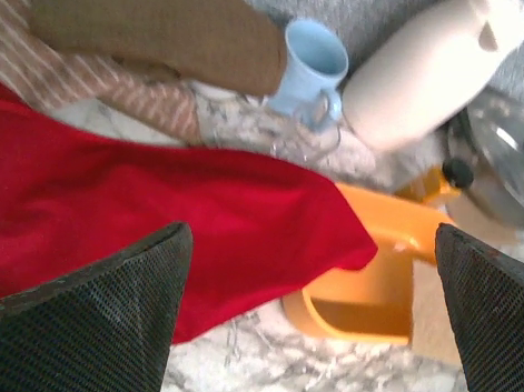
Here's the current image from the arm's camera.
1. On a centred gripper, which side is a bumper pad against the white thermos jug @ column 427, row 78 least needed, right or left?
left
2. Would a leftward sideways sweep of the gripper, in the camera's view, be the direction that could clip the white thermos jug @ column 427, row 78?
no
